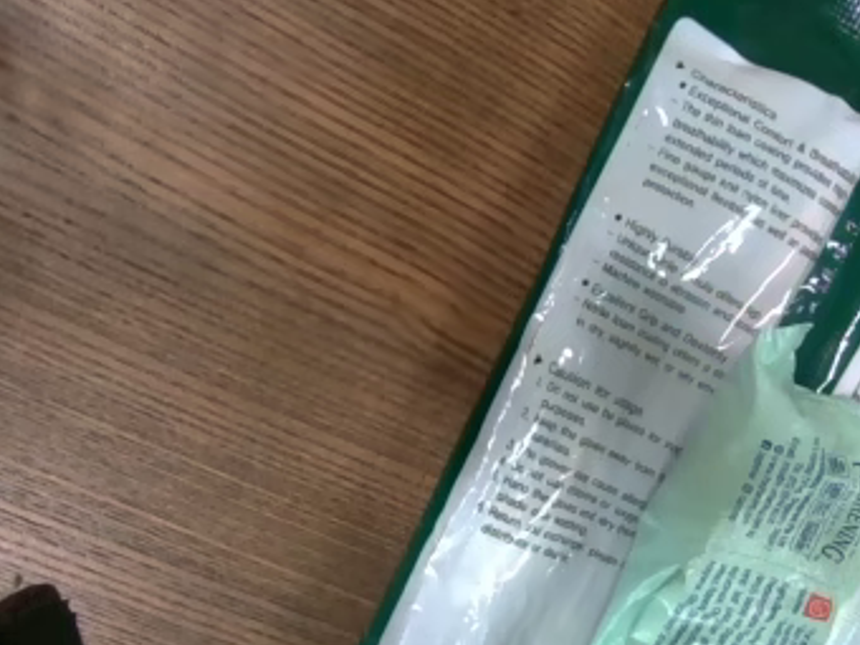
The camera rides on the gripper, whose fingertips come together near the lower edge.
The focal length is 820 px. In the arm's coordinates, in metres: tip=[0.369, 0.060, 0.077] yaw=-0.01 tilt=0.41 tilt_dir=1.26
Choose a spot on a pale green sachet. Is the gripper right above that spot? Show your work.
Pale green sachet: pixel (823, 514)
Where the gripper would land: (453, 467)
Offset right in the image ~ 0.064 m
Offset up in the image ~ -0.001 m
Image right, in the arm's axes = (cos(yaw), sin(yaw)) = (cos(-0.01), sin(-0.01)) = (1.000, -0.010)
Image up, in the arm's axes = (-sin(yaw), cos(yaw)) = (0.010, 1.000)
Move = offset right * image right + offset up * image up = 0.064 * (1.000, -0.010) + (-0.001) * (0.010, 1.000) = (0.064, -0.002) m
Target = tip + move = (0.369, 0.060) + (0.064, -0.002) = (0.433, 0.058) m
Length of the move = sqrt(0.064**2 + (-0.002)**2) = 0.064 m
Lined up (within 0.02 m)? 0.064 >= 0.02, so no
